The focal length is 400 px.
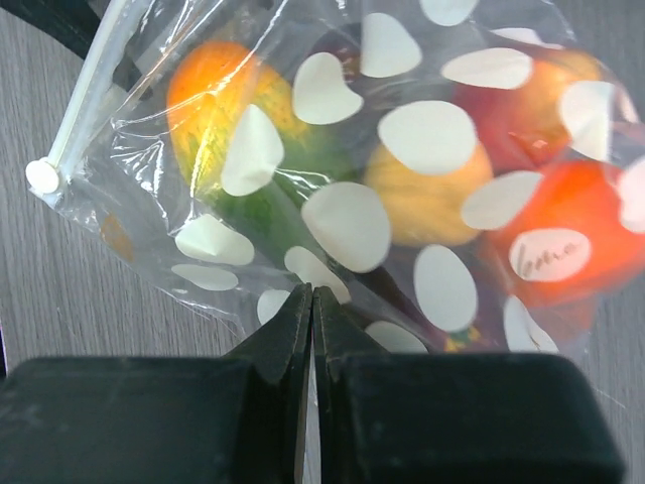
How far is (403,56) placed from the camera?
155mm

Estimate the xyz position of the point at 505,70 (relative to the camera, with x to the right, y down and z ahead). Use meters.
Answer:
(0.069, -0.065, 0.144)

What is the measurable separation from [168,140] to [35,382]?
14.8 cm

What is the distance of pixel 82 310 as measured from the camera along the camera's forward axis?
213 mm

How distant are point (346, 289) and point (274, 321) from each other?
0.044 metres

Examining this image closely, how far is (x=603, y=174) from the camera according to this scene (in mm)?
139

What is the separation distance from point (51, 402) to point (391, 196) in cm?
12.0

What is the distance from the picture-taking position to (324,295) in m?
0.130

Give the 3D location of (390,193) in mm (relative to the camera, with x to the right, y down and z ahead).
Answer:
(26, -19, 138)

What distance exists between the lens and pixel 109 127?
0.179 metres

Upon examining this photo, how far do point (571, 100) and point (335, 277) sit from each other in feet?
0.334

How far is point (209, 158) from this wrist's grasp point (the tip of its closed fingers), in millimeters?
65

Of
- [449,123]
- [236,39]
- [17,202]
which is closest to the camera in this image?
[449,123]

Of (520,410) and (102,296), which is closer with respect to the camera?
(520,410)

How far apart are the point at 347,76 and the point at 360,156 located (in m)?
0.036

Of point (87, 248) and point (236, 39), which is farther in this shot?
point (87, 248)

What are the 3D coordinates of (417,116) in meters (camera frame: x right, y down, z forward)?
(0.035, -0.046, 0.139)

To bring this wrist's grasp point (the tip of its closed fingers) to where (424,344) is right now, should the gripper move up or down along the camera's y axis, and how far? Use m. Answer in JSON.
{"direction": "down", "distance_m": 0.018}

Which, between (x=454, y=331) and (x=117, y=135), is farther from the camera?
(x=117, y=135)

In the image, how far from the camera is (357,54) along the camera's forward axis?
157 mm

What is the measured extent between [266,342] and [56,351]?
181mm

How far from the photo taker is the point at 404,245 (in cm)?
14.1

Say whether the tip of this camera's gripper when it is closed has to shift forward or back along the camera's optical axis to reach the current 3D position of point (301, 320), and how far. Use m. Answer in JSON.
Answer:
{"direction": "back", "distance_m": 0.039}

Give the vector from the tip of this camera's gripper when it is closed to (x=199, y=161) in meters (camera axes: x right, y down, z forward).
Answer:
(-0.044, -0.051, 0.007)

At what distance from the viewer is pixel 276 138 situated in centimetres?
14.0

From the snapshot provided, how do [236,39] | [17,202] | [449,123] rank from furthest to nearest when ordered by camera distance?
[17,202] > [236,39] > [449,123]

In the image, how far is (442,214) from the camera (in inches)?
5.51
